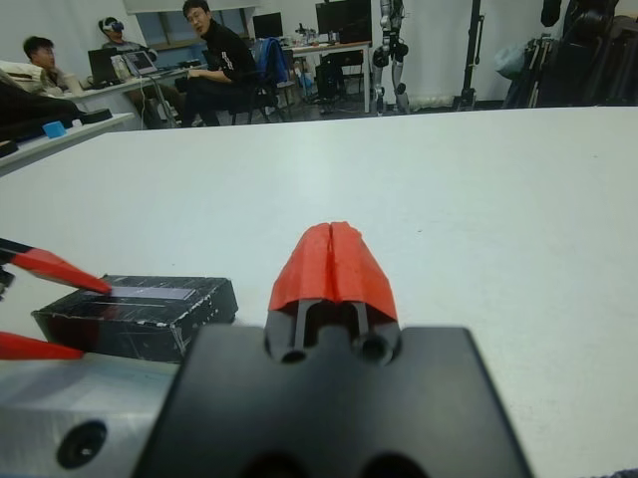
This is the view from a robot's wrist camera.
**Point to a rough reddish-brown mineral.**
rough reddish-brown mineral not visible

**Check whether the camera can see a laptop.**
yep

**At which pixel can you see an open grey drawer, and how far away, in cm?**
not in the image

